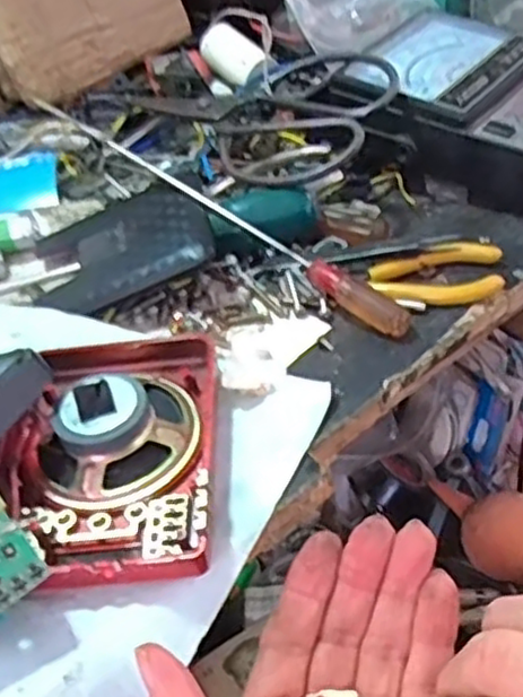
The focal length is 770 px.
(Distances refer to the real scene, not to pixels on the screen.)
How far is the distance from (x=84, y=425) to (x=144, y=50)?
1.169 feet

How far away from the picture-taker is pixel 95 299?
39.2 cm

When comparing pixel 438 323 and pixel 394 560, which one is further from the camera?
pixel 438 323

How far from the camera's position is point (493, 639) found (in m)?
0.22

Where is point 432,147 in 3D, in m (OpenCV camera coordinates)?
(0.094, -0.109, 0.435)

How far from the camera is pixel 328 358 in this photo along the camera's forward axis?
1.196 ft

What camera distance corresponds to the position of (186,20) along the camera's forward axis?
588 millimetres

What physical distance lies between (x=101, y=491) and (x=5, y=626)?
0.06m

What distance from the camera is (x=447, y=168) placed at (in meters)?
0.44

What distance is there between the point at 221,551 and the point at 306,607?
0.04 metres

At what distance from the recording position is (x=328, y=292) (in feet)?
1.25

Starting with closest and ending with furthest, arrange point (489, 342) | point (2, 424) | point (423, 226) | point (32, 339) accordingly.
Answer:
point (2, 424) < point (32, 339) < point (423, 226) < point (489, 342)

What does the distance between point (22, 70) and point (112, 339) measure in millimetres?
253

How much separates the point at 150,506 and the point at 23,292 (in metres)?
0.18

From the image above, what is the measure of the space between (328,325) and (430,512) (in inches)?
6.50

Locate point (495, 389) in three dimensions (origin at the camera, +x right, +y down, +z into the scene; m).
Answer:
(0.149, 0.027, 0.483)

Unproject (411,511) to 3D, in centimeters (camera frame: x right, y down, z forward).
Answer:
(9.6, 10.5, 48.1)

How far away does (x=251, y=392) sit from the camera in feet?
1.14

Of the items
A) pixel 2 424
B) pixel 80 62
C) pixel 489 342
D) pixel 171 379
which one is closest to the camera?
pixel 2 424

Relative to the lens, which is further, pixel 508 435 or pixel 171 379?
pixel 508 435

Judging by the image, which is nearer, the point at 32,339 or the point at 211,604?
the point at 211,604

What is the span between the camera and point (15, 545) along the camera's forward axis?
0.892 ft

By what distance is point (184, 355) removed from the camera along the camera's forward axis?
1.176ft
